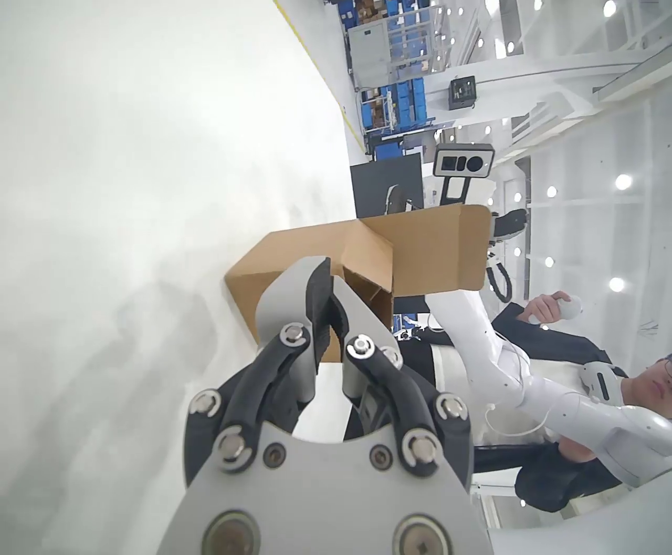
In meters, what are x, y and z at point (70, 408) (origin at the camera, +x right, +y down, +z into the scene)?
(-0.093, 0.046, 0.082)

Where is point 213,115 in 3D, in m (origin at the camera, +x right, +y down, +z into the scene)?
(-0.080, -0.115, 0.169)

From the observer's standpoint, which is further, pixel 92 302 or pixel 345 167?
pixel 345 167

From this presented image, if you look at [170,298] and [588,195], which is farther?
[588,195]

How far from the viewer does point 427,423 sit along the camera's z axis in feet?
0.208

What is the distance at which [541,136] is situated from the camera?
5.268 meters

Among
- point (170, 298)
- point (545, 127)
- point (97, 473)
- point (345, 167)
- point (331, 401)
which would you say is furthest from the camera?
point (545, 127)

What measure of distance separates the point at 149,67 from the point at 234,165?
7.5 centimetres

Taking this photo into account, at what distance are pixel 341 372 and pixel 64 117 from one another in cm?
41.1

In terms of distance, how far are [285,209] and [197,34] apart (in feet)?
0.490

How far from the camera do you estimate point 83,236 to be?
3.64 inches

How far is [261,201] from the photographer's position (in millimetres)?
222

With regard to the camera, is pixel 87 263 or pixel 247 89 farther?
pixel 247 89

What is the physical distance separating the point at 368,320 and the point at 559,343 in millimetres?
851

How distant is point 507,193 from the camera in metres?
6.284

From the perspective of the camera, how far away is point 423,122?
6213 mm

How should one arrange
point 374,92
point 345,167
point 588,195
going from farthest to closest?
1. point 374,92
2. point 588,195
3. point 345,167

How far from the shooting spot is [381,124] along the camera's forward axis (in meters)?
6.504

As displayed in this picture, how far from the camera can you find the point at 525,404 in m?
0.492

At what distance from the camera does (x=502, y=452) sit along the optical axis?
0.592 metres

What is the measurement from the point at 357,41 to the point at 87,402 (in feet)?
22.289

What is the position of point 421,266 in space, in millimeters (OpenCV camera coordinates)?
(80, -12, 214)

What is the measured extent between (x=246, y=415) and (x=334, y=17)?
20.188 ft
